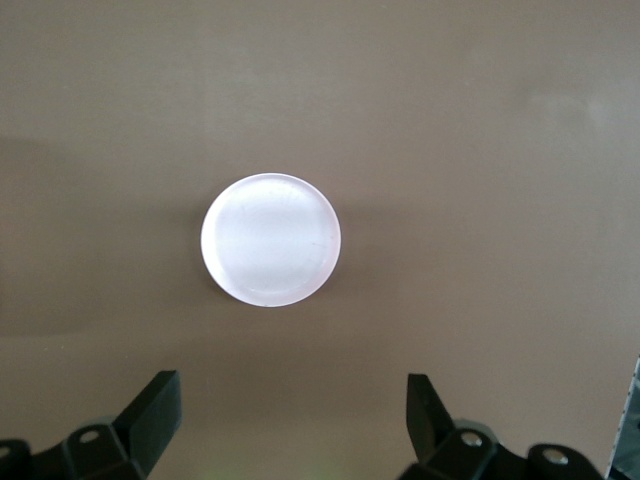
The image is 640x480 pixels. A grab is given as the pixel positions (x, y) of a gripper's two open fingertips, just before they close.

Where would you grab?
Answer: [[266, 164], [276, 196]]

